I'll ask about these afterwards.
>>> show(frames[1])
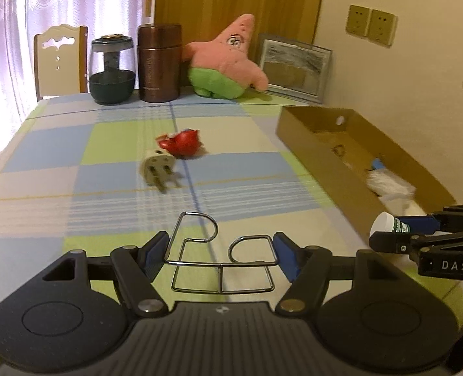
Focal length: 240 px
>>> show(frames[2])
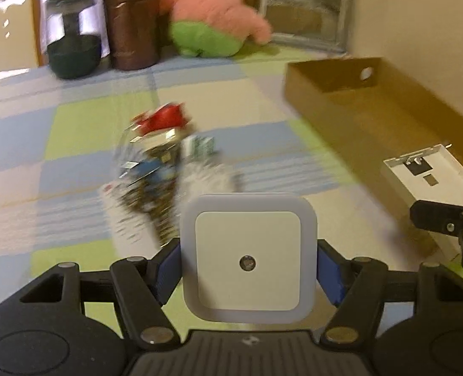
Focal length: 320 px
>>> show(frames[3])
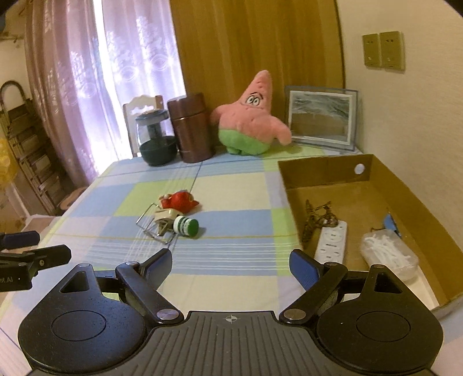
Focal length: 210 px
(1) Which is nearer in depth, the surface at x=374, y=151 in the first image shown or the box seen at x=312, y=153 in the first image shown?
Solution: the box seen at x=312, y=153 in the first image shown
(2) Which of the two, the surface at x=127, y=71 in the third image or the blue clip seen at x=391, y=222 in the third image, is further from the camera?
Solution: the surface at x=127, y=71 in the third image
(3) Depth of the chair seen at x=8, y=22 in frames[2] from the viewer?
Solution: approximately 34.6 inches
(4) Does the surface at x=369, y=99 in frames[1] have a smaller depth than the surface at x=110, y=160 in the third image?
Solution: yes
